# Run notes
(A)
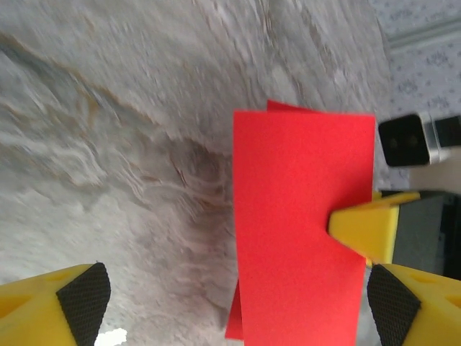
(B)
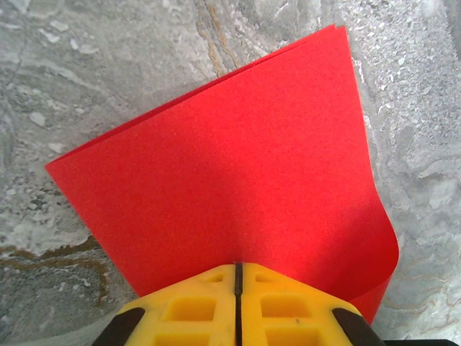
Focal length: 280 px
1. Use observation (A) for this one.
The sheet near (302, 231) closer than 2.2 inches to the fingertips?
no
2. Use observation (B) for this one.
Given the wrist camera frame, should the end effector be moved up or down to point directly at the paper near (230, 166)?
up
